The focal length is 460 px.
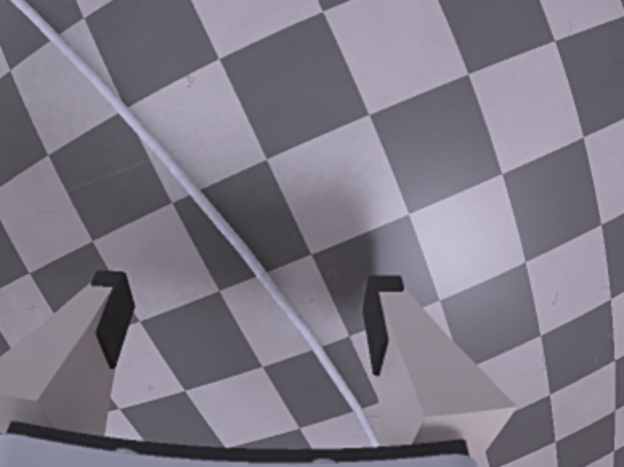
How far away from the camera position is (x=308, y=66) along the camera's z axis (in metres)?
0.12

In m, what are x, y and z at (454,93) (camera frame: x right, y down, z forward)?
(0.040, -0.038, 0.119)

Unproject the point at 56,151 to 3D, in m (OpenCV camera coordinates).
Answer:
(-0.078, -0.025, 0.123)

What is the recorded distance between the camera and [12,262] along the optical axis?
135 mm

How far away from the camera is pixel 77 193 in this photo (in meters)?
0.13

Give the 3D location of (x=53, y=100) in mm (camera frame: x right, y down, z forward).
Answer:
(-77, -40, 118)

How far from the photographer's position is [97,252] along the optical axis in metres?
0.13

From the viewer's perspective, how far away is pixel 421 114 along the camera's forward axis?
12.1 cm

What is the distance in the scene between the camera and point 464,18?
0.11 m

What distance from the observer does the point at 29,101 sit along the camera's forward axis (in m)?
0.12

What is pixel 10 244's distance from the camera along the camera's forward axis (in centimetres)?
13.3

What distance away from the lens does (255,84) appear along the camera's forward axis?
0.12 metres
